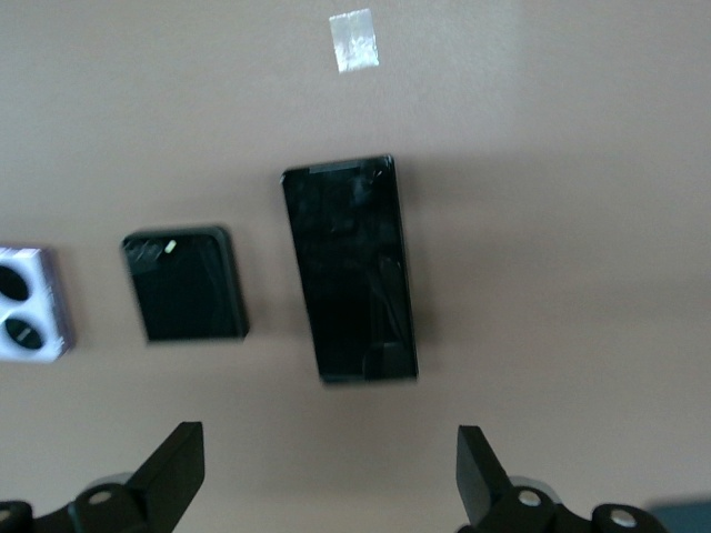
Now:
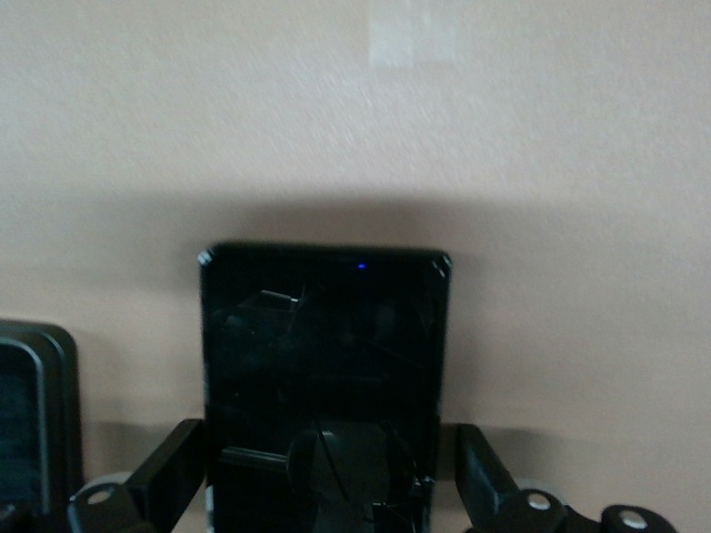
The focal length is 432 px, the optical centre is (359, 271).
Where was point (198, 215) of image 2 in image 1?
[275, 161]
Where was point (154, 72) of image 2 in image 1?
[244, 98]
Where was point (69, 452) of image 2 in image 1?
[236, 284]
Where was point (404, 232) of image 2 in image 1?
[371, 150]
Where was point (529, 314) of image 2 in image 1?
[438, 179]
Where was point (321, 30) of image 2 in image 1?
[315, 63]
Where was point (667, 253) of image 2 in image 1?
[499, 136]
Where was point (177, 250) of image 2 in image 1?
[268, 179]
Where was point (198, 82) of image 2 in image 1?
[264, 99]
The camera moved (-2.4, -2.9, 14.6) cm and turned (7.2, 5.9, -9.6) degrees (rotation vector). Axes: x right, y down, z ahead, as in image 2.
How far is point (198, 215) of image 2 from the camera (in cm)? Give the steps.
In image 1: (275, 161)
Lens distortion: small
With the camera's turn undone = (275, 161) rotated by (-7.2, -5.9, 9.6) degrees = (246, 199)
Shift in x = 246 − 198 = 48 px
Pixels from centre = 246 − 359 = -113 px
Depth = (focal length × move right − pixels from centre × move ahead) ÷ shift = (432 × (-2.4) − (-113) × 14.6) ÷ 48 = (-1036.8 − (-1649.8)) ÷ 48 = 613 ÷ 48 = 12.8 cm
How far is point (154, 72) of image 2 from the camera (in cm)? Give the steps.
In image 1: (244, 98)
Lens distortion: small
With the camera's turn undone = (244, 98) rotated by (-7.2, -5.9, 9.6) degrees = (227, 134)
Shift in x = 227 − 154 = 73 px
Pixels from centre = 227 − 359 = -132 px
Depth = (focal length × move right − pixels from centre × move ahead) ÷ shift = (432 × (-2.4) − (-132) × 14.6) ÷ 73 = (-1036.8 − (-1927.2)) ÷ 73 = 890.4 ÷ 73 = 12.2 cm
